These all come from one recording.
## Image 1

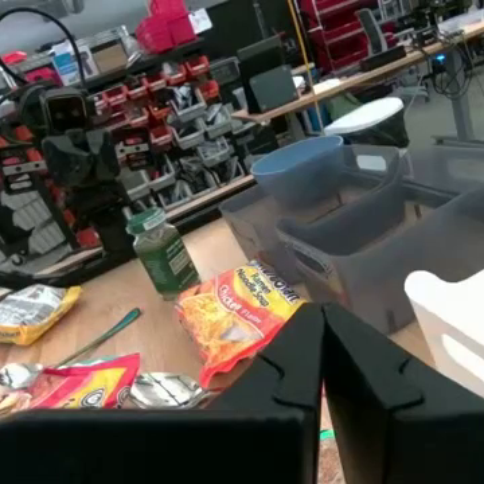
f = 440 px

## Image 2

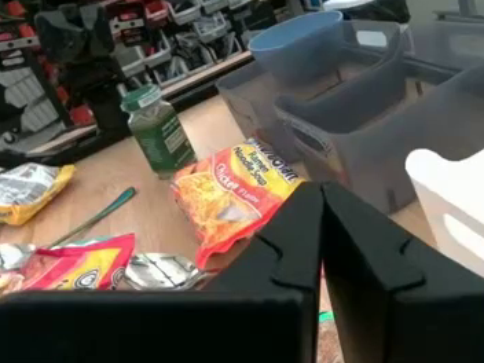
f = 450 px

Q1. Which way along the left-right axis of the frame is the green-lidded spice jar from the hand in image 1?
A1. Left.

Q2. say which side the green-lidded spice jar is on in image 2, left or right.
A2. Left.

